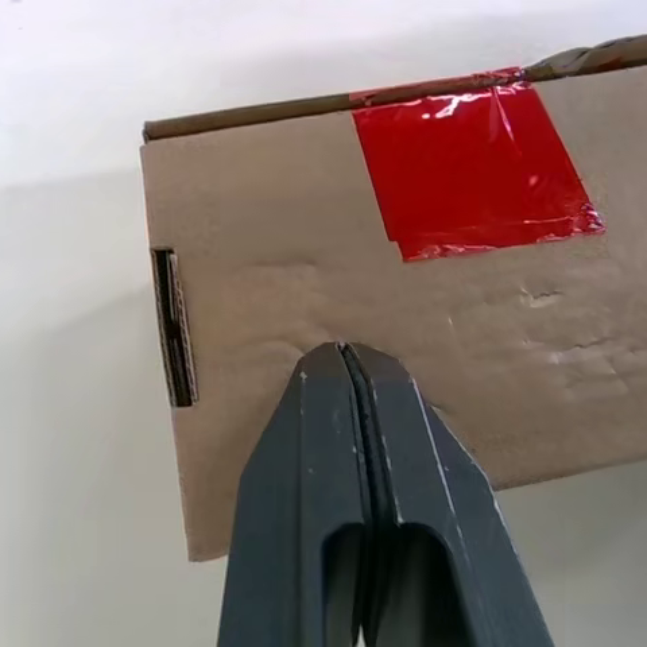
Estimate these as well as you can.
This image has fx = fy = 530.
Edge to edge, how wide is the red tape at pixel (x=468, y=169), in inches? Reply in plain English.
Answer: About 1.8 inches.
i need the depth for the red tape at pixel (x=468, y=169)
(Unit: inches) Reply in plain English.
Answer: That's 4.6 inches.
